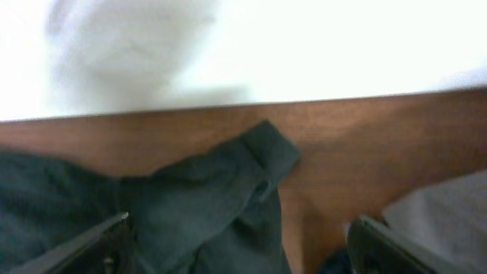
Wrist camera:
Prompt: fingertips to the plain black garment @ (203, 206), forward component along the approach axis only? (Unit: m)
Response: approx. 0.090 m

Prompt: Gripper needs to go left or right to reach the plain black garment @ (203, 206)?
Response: left

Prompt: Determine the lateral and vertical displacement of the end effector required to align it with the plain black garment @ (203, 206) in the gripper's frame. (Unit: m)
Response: 0.032 m to the left and 0.066 m down

